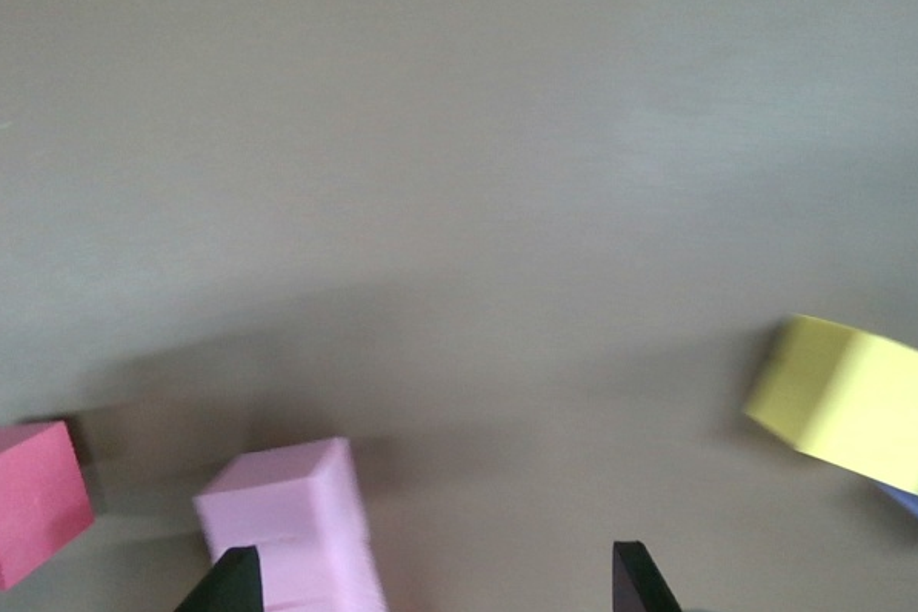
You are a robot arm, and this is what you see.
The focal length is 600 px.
In the plane normal to the approach direction, the tool must move to align with the yellow block at (858, 400) by nineteen centimetres to the right and two centimetres up.
Relative to the jaws, the side-to-side position of the pale pink block at (297, 489) is seven centimetres to the left.
Measured along the approach axis, the fingertips are short of the pale pink block at (297, 489) by eleven centimetres.
The along-axis distance from the fingertips to the yellow block at (858, 400) works out to eleven centimetres.
